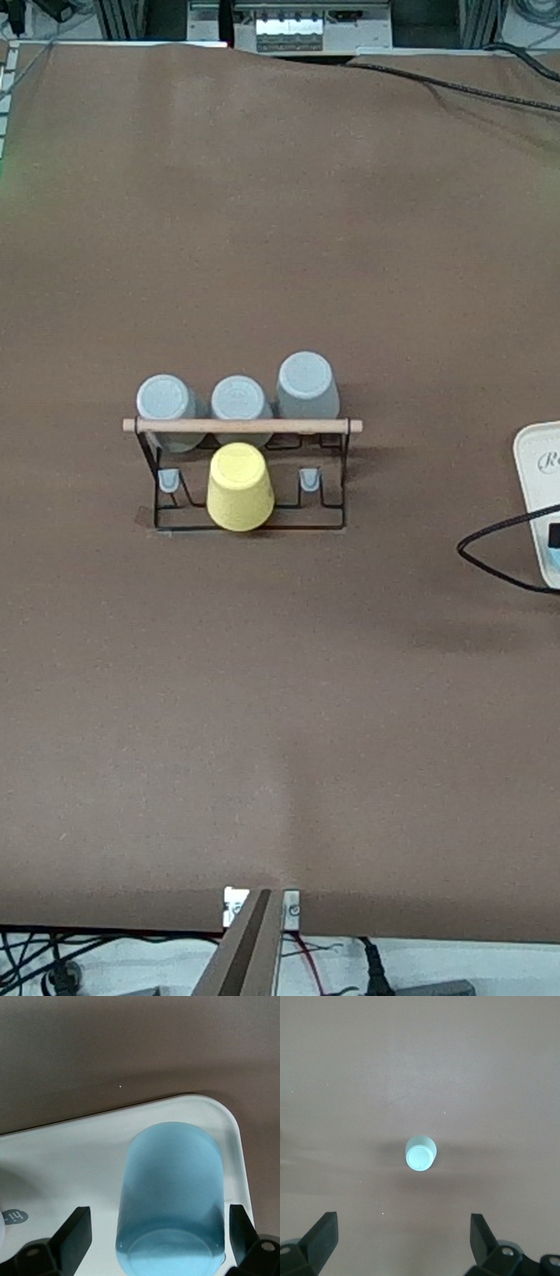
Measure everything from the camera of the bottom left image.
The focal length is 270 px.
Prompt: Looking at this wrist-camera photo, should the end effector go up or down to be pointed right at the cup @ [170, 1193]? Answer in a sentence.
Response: Judging by the wrist camera, the tool tip reaches alignment with the cup @ [170, 1193] by moving up.

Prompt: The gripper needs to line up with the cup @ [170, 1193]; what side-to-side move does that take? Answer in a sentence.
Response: To line the gripper up with the cup @ [170, 1193], it needs to move 0.7cm right.

